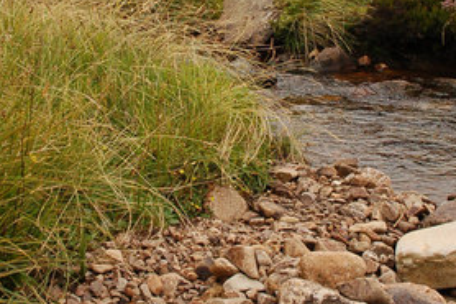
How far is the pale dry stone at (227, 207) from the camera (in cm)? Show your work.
Opposite edges: (206, 206), (248, 206)
True size ≈ 20.2 cm
Size in pixels = 248 − 206 = 42 px
Focal length ≈ 790 px
Distance = focal length × true size / size in pixels = 790 × 20.2 / 42 = 380.0 cm
